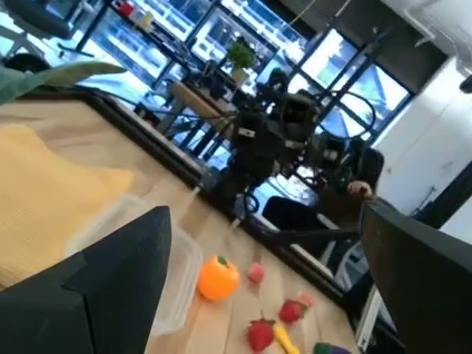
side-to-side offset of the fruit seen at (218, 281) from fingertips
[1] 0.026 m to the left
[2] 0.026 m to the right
1

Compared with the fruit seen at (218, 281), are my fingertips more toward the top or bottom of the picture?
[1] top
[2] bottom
1

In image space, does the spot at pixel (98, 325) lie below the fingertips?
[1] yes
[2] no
1

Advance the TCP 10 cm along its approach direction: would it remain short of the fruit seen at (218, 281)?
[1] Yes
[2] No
1

